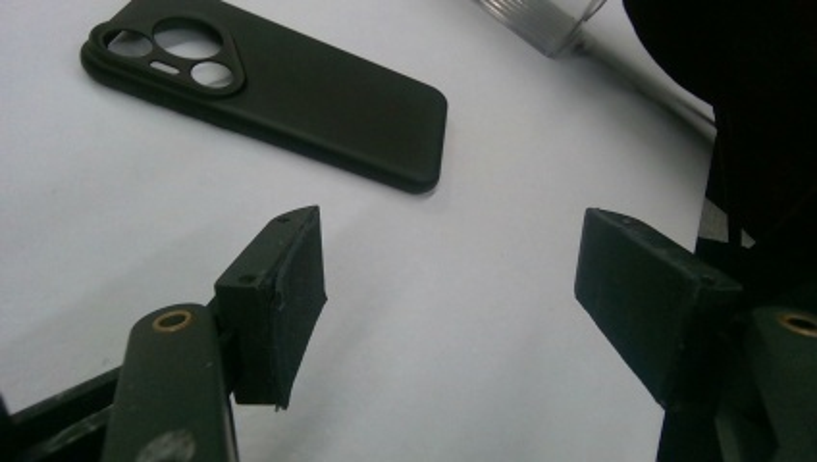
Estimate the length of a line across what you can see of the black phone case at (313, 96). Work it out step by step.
True span ≈ 16.0 cm
Edges: (106, 23), (441, 142)
Apparent span = sqrt((441 - 106)^2 + (142 - 23)^2) = 356 px
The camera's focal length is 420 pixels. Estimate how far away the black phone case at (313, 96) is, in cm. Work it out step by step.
Depth = focal length * true span / apparent span = 420 * 16.0 / 356 = 18.9 cm
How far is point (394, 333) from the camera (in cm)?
16.4
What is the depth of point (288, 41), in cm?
21.8
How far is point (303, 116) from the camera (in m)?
0.194
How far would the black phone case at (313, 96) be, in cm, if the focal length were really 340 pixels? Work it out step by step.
Depth = focal length * true span / apparent span = 340 * 16.0 / 356 = 15.3 cm
